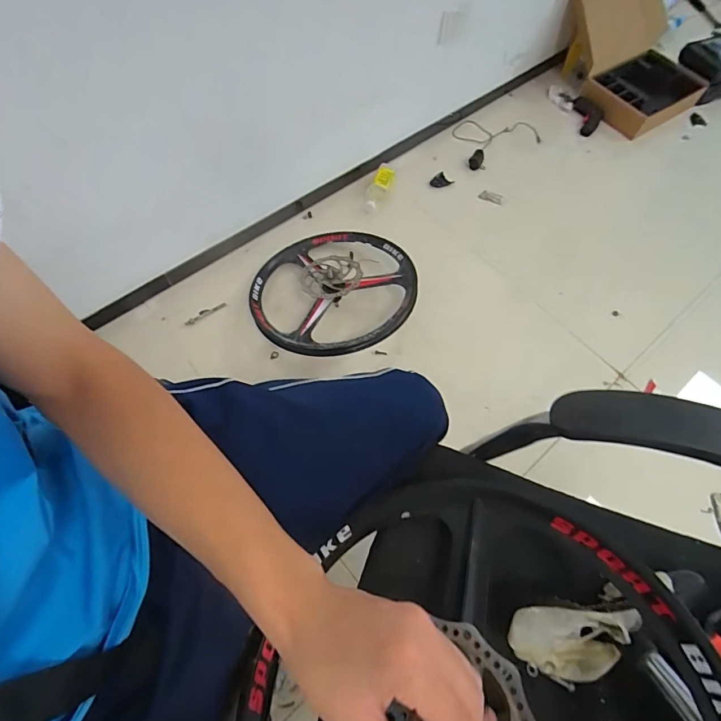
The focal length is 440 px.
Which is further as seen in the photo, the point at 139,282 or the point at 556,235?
the point at 556,235

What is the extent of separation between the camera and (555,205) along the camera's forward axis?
1394mm

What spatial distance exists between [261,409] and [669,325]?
1.184m

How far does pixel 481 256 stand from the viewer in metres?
1.289

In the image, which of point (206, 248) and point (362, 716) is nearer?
point (362, 716)

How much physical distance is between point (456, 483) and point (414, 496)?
5.0cm

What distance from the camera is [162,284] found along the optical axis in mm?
1153

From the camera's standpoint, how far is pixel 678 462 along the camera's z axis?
3.299ft

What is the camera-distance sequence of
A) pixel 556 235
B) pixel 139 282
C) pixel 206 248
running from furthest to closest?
pixel 556 235 → pixel 206 248 → pixel 139 282

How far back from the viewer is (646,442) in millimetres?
345

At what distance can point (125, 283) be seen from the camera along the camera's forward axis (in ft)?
3.280

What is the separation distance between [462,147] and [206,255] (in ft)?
3.047

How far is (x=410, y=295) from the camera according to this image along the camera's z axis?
1.050m

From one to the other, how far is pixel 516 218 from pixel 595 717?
4.180 feet

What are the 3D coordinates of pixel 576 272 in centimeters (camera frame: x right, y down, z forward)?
(60.5, -24.7, 123.4)

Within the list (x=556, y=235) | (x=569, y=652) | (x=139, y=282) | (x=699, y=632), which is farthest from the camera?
(x=556, y=235)

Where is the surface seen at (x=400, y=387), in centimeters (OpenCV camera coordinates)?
(4.8, 3.2, 53.0)

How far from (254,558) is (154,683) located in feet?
0.715

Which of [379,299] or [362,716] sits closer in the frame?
[362,716]

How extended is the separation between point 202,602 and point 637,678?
1.428 feet

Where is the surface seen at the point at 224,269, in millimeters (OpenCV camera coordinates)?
(-369, -250, 1201)

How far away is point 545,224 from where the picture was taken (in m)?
1.352

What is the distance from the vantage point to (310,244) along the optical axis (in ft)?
4.013
